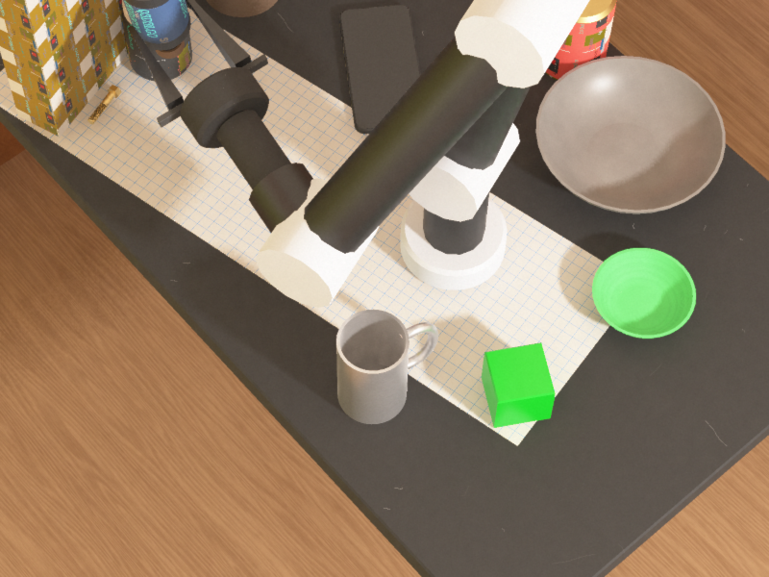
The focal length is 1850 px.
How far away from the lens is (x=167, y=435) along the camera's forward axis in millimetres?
2627

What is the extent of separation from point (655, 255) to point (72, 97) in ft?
2.003

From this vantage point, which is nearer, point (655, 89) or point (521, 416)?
point (521, 416)

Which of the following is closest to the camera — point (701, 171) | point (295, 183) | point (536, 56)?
point (536, 56)

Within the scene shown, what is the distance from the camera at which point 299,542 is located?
2549mm

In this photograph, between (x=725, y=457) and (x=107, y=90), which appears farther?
(x=107, y=90)

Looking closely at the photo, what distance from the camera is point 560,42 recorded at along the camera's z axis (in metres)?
1.472

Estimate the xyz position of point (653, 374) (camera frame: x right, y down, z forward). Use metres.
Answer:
(0.258, 0.083, 1.777)

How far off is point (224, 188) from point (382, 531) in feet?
1.305

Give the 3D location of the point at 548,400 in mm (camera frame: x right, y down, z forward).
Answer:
(152, 104, 1714)

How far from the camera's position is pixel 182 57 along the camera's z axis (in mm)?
1916

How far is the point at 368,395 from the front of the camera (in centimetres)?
169.4

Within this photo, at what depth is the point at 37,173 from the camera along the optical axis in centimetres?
284.4

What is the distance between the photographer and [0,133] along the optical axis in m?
2.791

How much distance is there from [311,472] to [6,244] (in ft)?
1.956

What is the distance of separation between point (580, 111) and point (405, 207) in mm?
213

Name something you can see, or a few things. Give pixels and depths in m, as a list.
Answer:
- cube (517, 385): 1.707 m
- phone (378, 60): 1.947 m

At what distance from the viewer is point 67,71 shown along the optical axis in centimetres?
185.0
